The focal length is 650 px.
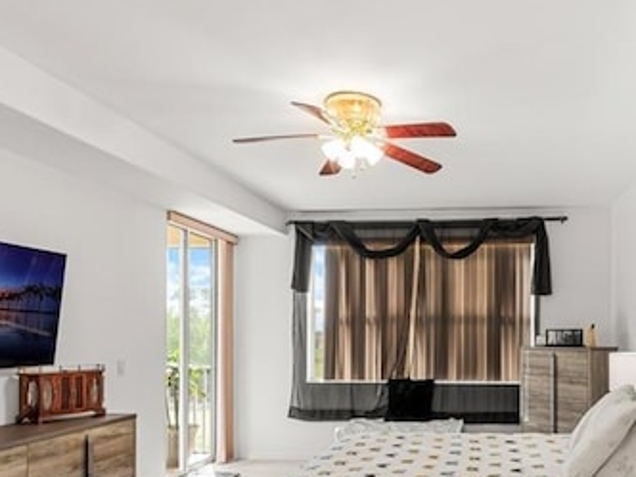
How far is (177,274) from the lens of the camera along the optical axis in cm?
620

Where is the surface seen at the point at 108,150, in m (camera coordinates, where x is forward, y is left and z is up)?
(3.87, 1.12, 0.47)

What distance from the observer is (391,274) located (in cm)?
668

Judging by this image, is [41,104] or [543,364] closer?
[41,104]

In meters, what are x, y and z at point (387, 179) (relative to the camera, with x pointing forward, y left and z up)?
(5.40, -0.59, 0.48)

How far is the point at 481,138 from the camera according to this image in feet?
13.6

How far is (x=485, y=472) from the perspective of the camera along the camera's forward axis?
2.88 m

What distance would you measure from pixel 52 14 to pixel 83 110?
90 cm

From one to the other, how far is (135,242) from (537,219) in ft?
12.2

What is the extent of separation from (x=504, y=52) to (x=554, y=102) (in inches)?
28.6

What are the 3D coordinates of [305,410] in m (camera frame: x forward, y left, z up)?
(6.75, 0.12, -1.80)

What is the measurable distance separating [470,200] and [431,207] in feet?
1.66

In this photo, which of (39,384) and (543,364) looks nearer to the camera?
(39,384)

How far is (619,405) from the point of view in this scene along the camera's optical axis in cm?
276

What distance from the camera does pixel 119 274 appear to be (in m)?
5.15

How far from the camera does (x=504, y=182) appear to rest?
211 inches

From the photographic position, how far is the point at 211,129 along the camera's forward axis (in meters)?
4.19

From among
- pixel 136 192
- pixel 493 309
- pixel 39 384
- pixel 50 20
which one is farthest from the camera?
pixel 493 309

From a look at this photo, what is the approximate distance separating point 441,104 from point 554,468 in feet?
6.52

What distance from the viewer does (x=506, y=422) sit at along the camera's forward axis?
623 centimetres

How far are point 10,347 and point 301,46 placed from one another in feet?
7.94

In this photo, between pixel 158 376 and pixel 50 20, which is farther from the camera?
pixel 158 376

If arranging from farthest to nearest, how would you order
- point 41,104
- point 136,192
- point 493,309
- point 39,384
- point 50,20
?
point 493,309, point 136,192, point 39,384, point 41,104, point 50,20
